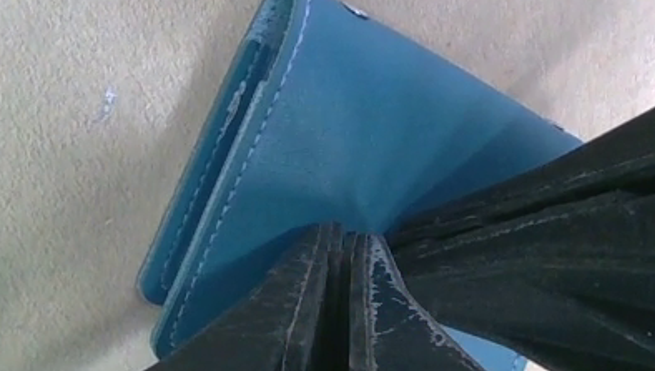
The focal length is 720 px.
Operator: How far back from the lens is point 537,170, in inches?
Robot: 5.5 inches
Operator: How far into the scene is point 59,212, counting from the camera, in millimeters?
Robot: 139 millimeters
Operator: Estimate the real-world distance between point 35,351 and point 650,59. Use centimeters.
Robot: 20.0 centimeters
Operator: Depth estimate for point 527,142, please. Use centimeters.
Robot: 17.7 centimeters
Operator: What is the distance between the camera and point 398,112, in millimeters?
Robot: 156 millimeters
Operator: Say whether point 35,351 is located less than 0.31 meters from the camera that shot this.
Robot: yes
